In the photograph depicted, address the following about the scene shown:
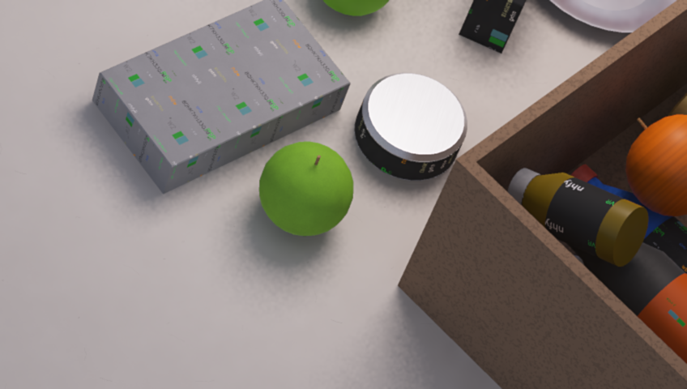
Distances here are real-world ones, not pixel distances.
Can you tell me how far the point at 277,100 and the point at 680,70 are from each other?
34.0 cm

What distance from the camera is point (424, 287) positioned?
2.009m

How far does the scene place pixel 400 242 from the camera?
6.751ft

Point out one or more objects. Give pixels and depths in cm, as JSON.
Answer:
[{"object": "box", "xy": [219, 92], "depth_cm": 205.1}, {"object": "can", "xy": [411, 126], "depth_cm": 207.8}]

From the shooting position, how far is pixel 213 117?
6.681ft

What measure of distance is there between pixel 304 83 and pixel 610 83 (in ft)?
0.782

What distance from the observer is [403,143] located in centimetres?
206.7

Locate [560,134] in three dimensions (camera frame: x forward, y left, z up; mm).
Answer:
(2022, -164, 46)

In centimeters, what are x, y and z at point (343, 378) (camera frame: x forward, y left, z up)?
(197.6, 0.0, -13.6)

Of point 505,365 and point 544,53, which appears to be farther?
point 544,53

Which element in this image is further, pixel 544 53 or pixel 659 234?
pixel 544 53

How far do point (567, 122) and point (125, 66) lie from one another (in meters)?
0.340

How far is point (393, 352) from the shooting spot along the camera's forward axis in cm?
199.9

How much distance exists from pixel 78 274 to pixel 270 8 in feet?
0.925

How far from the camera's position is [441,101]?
2099 millimetres

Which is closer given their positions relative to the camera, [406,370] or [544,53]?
[406,370]

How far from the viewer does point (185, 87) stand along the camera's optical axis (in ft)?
6.713

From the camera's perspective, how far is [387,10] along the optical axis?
2185mm
